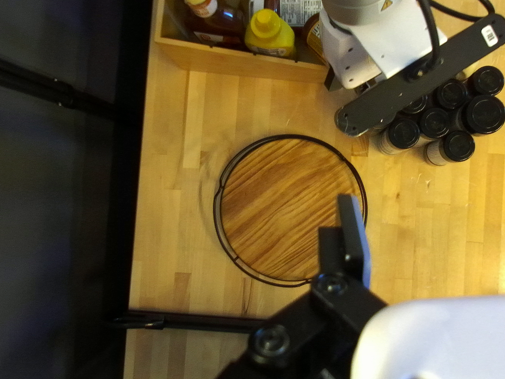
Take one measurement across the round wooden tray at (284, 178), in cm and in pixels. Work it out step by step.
True size: about 24.5 cm
Edges: (233, 261), (335, 148)
Size in the image = sqrt((335 - 233)^2 + (261 - 148)^2) = 152 px
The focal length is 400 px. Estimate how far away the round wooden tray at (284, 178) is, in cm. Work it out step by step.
Distance from the camera = focal length * true size / size in the image = 400 * 24.5 / 152 = 64.5 cm
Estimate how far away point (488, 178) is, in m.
0.667
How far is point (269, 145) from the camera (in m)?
0.651
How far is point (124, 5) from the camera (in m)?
0.890
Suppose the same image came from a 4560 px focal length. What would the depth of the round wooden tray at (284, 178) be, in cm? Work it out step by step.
Distance from the camera = focal length * true size / size in the image = 4560 * 24.5 / 152 = 735.0 cm
